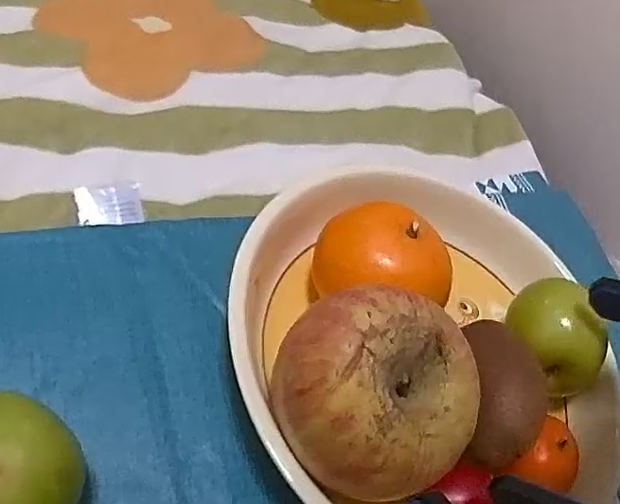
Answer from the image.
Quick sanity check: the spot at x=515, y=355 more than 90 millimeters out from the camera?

Yes.

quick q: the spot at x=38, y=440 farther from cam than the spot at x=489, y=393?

No.

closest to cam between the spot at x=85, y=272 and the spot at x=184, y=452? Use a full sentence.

In the comparison between the spot at x=85, y=272 and the spot at x=184, y=452, the closer to the camera is the spot at x=184, y=452.

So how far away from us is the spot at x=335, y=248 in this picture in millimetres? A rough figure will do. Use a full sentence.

The photo places the spot at x=335, y=248 at a depth of 231 millimeters.

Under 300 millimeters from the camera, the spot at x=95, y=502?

Yes.

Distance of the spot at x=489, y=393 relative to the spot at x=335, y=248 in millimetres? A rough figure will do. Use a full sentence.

In the real scene, the spot at x=335, y=248 and the spot at x=489, y=393 are separated by 82 millimeters, point to point.

